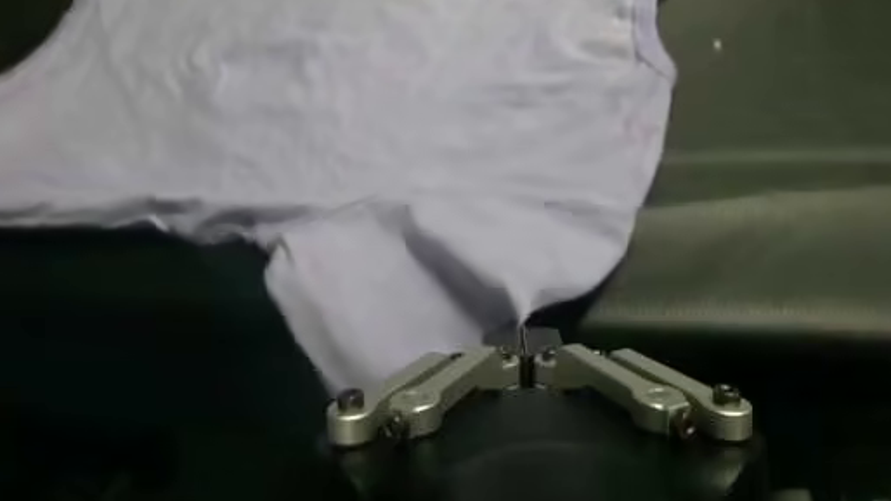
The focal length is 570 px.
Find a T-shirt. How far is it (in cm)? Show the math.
Pixel: (387, 97)
Opposite edges: (20, 227), (671, 64)
Size in the image = √((671 - 20)² + (227 - 64)²) = 671 px
Real size ≈ 44.4 cm
Depth = focal length × real size / size in the image = 570 × 44.4 / 671 = 37.7 cm
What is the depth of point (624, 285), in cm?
28.3
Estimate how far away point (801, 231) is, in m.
0.286
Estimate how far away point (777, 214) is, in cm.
29.5
